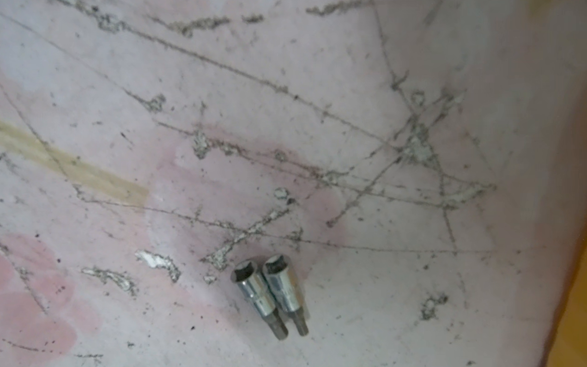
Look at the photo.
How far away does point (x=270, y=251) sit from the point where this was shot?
11.4 centimeters
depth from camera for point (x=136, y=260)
10.3 centimeters
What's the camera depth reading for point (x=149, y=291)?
10.8 centimeters
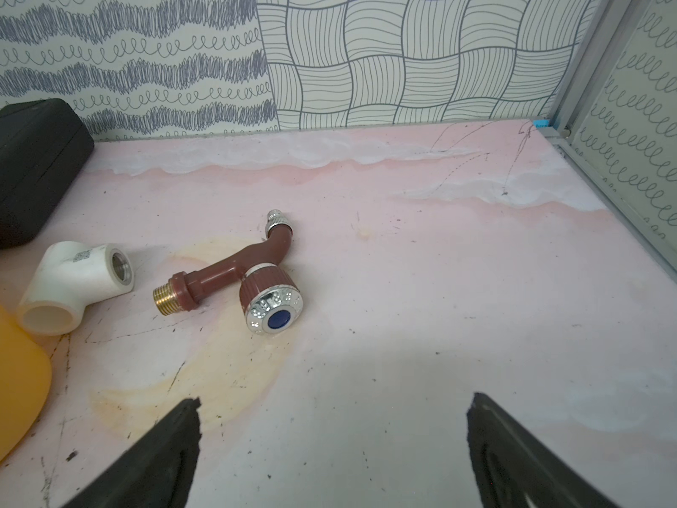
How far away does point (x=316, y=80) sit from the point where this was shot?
37.0 centimeters
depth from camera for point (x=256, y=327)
17.8 centimeters
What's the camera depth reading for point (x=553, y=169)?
29.9 centimeters
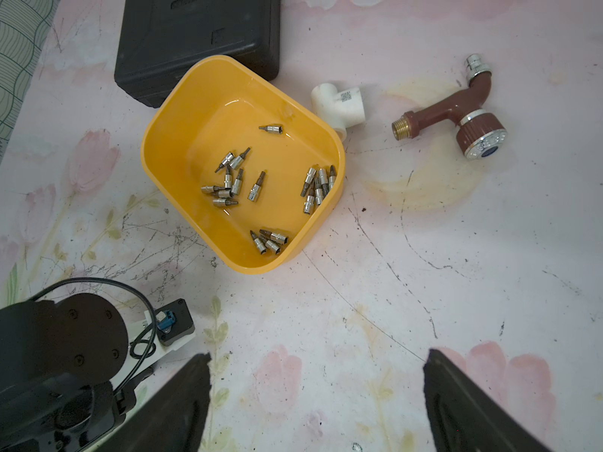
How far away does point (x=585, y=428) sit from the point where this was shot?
20.0 centimeters
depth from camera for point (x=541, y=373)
21.4 centimeters
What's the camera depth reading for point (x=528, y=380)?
21.6 centimeters
